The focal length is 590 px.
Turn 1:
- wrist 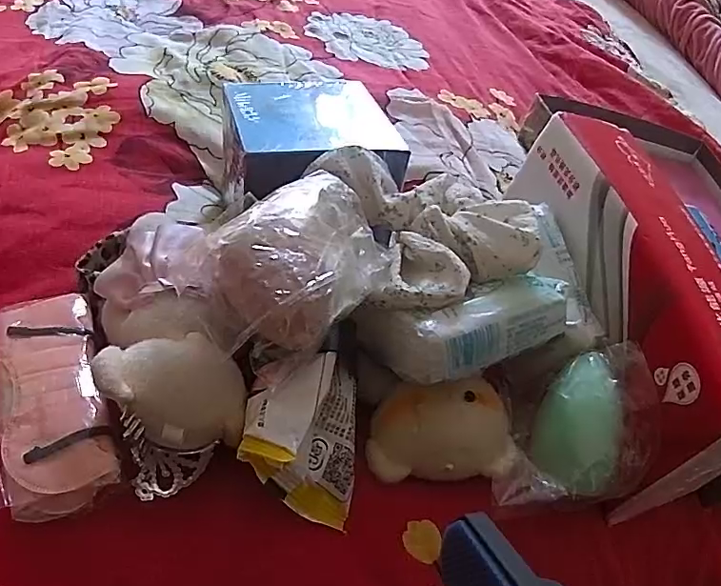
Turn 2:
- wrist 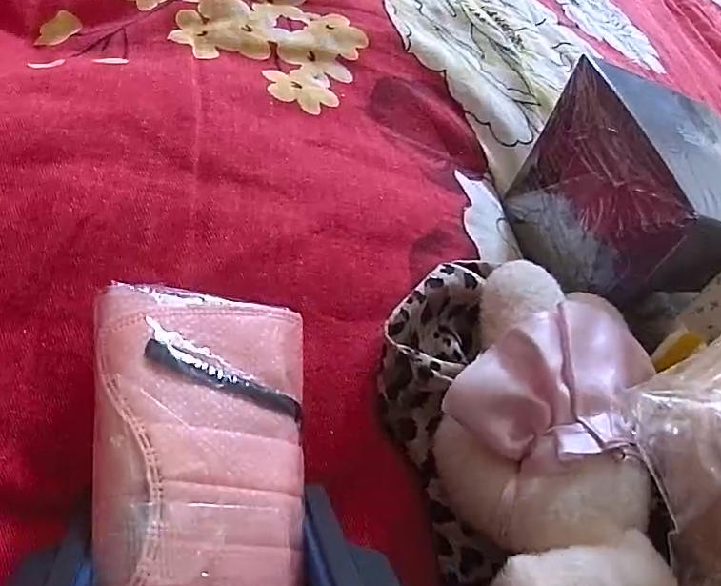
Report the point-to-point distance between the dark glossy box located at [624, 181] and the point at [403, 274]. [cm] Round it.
~7 cm
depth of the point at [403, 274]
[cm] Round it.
~16 cm
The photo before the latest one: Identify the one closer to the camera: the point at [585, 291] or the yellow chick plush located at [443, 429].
the yellow chick plush located at [443, 429]
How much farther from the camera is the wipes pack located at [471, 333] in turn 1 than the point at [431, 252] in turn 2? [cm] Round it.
4 cm
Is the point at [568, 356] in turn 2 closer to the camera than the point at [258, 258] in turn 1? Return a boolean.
true
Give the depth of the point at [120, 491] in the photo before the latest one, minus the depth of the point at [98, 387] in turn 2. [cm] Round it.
7 cm
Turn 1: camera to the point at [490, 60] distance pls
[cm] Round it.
~52 cm
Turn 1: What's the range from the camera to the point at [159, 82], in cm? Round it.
~35 cm
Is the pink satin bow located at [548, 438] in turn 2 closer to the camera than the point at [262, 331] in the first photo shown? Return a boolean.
true
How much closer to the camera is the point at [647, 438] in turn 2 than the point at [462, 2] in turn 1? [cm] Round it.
50 cm
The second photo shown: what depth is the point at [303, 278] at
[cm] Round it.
~14 cm
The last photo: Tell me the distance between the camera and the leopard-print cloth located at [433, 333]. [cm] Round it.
~14 cm
